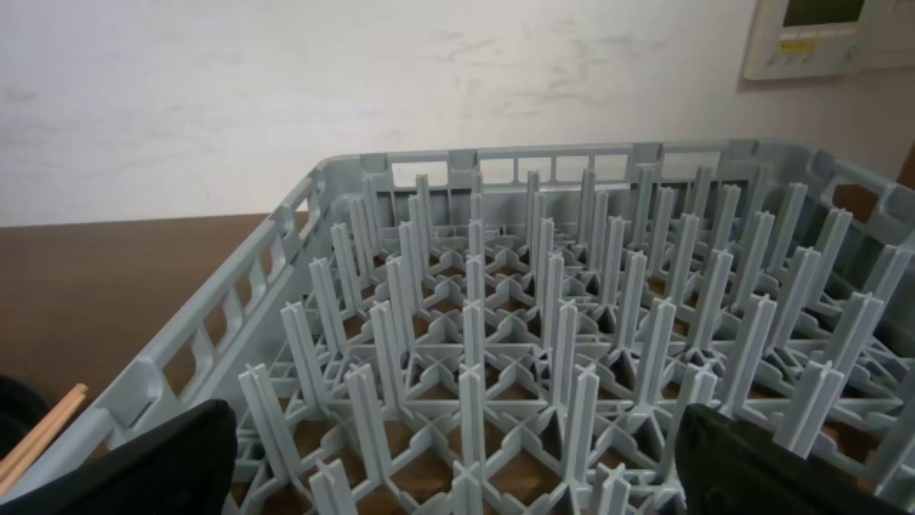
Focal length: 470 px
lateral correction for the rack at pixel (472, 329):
Right
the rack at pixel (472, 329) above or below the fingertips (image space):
Above
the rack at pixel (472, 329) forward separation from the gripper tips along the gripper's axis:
0.16 m
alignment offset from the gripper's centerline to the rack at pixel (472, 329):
Right: 0.01 m and down: 0.08 m
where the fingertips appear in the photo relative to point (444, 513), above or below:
Above
